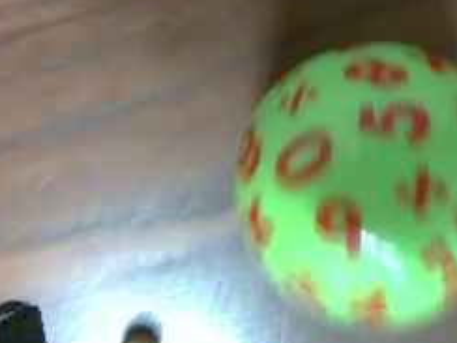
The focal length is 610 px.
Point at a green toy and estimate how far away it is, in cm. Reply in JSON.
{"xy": [375, 165], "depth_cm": 11.7}
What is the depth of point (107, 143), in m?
0.175
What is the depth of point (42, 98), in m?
0.171
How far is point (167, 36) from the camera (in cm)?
17.1
